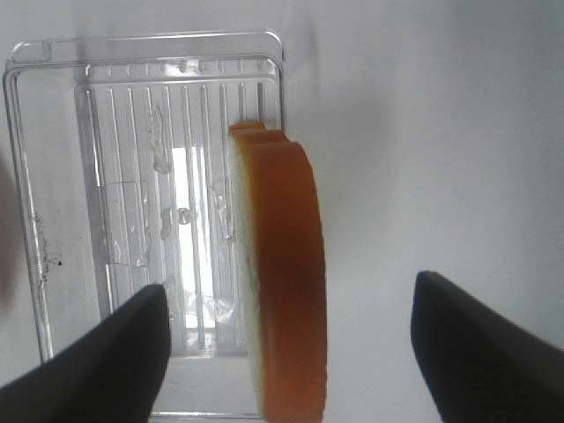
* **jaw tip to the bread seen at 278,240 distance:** 19 mm
